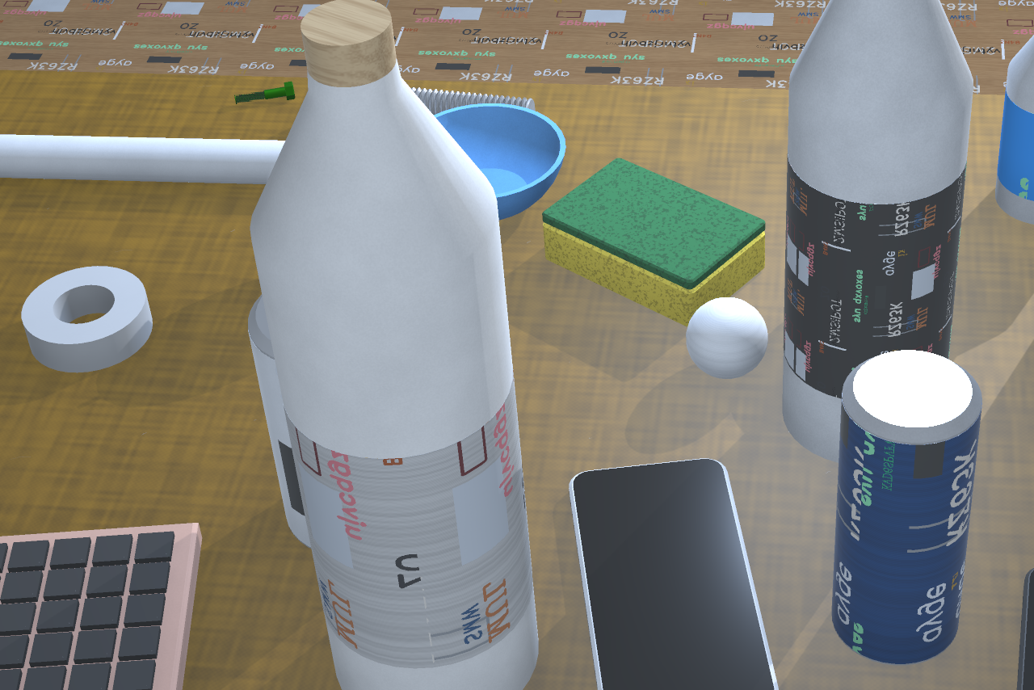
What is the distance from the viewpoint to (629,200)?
1.039 meters

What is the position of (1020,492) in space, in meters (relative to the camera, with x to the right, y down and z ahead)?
(0.229, 0.067, 0.900)

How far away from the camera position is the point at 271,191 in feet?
2.246

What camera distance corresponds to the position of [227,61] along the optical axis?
2.834 metres

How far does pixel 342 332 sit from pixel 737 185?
0.461 metres

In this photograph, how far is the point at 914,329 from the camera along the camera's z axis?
870 millimetres

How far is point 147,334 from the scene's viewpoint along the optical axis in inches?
40.46

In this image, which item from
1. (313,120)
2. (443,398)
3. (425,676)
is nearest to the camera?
(313,120)

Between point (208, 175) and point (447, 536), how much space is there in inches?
17.07

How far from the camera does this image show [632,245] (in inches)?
39.74

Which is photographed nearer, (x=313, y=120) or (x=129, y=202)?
(x=313, y=120)

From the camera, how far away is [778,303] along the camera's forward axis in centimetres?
101.6

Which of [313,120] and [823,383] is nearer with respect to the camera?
[313,120]

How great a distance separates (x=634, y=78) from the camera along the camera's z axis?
272.3 centimetres

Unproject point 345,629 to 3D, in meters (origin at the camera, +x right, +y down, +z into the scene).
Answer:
(-0.069, 0.114, 0.796)

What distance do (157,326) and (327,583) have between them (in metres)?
0.294

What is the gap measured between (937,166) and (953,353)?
0.595 feet
